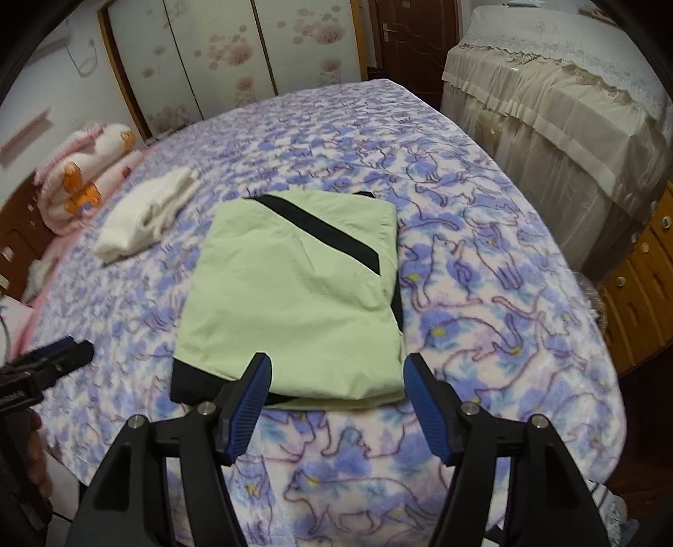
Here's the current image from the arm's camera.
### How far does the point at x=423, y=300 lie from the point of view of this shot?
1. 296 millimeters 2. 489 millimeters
1.

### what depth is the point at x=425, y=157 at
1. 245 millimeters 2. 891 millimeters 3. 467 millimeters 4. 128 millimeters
3.

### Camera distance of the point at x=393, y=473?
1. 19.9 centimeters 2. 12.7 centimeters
1.

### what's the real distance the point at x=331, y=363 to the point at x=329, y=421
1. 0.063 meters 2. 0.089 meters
1.

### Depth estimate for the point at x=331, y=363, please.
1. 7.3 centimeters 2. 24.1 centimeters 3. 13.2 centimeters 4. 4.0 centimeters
2.

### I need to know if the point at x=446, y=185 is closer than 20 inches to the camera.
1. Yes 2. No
1.

